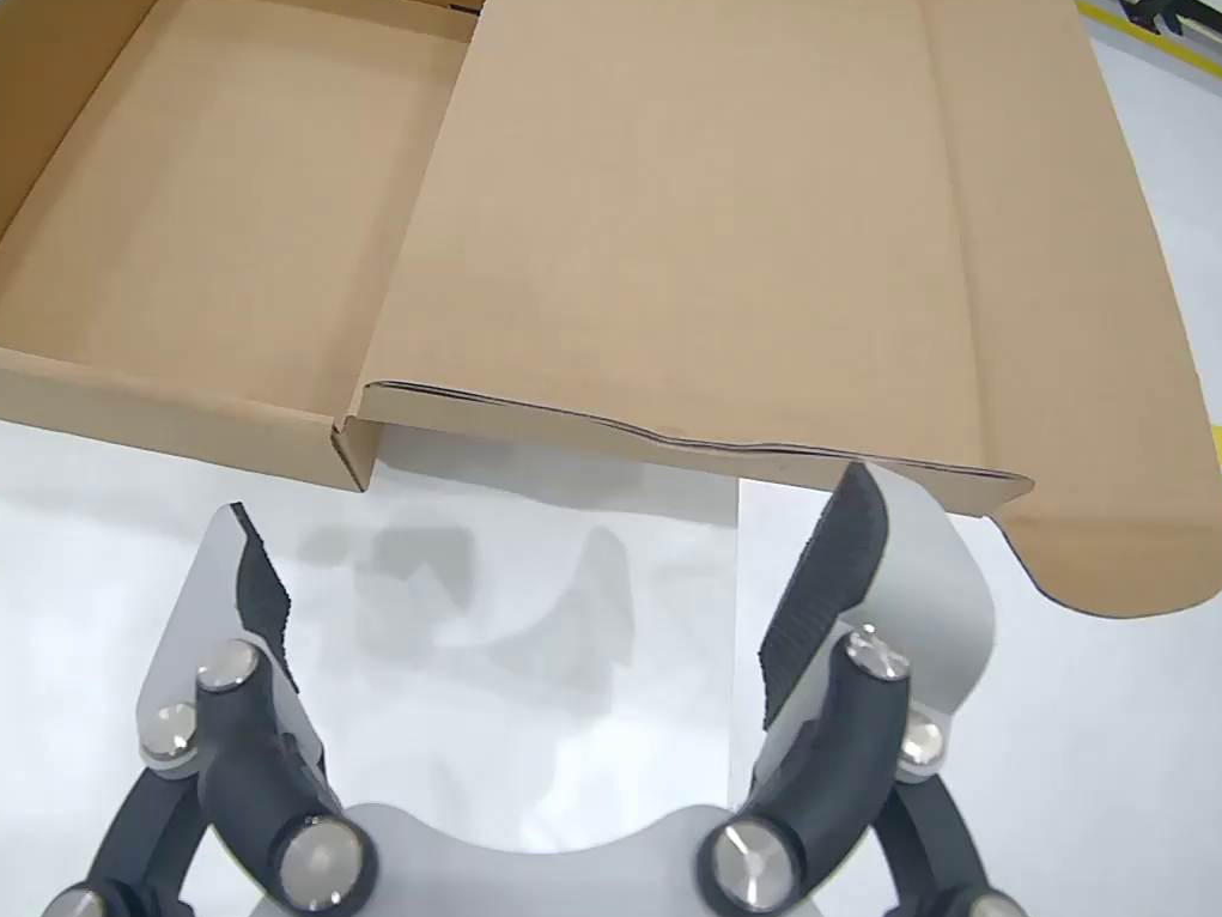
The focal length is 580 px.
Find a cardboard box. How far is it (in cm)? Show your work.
Location: (779, 196)
Edges: (460, 76), (1165, 266)
Apparent size = sqrt((1165 - 460)^2 + (266 - 76)^2) = 730 px
True size: about 27.5 cm
Depth = focal length * true size / apparent size = 580 * 27.5 / 730 = 21.8 cm
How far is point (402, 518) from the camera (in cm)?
24.0
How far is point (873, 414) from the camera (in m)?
0.19
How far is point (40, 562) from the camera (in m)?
0.21
